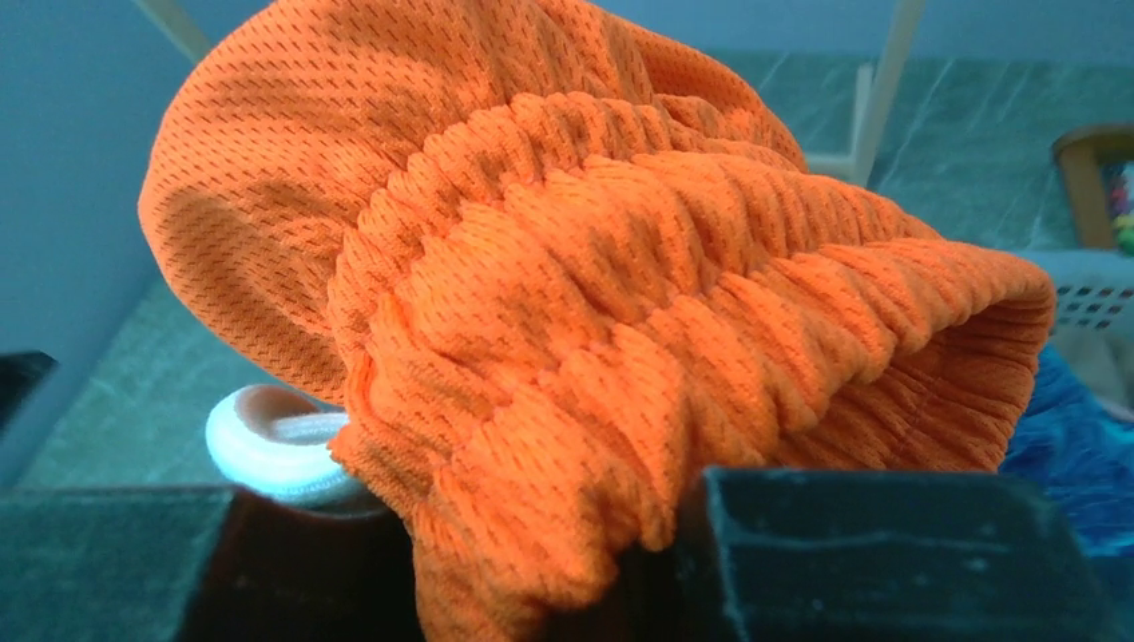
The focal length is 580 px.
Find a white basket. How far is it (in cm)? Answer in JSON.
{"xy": [1093, 273], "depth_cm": 33.6}
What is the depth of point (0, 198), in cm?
54.5
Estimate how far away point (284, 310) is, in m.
0.089
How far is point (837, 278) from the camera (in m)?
0.078
